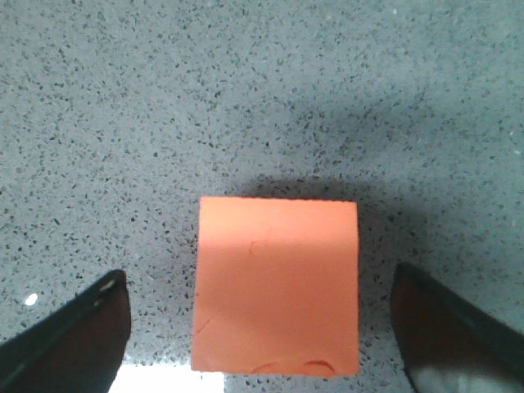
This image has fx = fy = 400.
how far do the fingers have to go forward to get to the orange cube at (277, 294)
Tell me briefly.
The gripper's remaining advance to be level with the orange cube at (277, 294) is 2.6 centimeters.
